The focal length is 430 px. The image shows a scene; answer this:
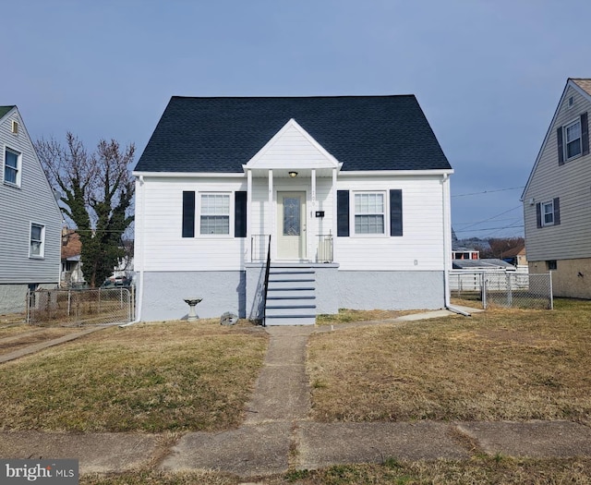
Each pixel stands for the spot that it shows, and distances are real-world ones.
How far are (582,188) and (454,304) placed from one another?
308 inches

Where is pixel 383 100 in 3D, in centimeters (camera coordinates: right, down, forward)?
(322, -518, 1554)

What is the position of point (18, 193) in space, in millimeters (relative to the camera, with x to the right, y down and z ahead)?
(-11587, -2044, 17797)

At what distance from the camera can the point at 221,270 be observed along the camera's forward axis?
40.3ft

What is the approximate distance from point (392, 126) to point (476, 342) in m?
8.81

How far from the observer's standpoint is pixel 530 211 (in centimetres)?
2066

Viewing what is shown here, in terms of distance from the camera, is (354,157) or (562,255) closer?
(354,157)

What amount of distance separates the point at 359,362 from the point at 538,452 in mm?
2970

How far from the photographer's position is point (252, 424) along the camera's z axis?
412 centimetres

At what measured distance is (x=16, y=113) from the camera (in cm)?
1770

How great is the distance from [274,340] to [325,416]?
397cm

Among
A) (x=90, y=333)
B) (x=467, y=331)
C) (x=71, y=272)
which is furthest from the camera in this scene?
(x=71, y=272)

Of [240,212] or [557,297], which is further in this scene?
[557,297]

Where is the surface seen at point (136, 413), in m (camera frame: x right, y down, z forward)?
(-1.64, 1.76, 4.40)

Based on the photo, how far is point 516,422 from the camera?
4.01 m

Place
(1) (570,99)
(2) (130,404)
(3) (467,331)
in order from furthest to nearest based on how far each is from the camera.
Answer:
1. (1) (570,99)
2. (3) (467,331)
3. (2) (130,404)

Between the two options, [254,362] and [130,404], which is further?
[254,362]

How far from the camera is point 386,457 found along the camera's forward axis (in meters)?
3.31

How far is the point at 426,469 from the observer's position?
3.09m

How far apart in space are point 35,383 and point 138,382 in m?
1.37

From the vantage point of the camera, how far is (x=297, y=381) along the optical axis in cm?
552

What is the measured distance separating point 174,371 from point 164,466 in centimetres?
259

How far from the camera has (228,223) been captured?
41.0 ft
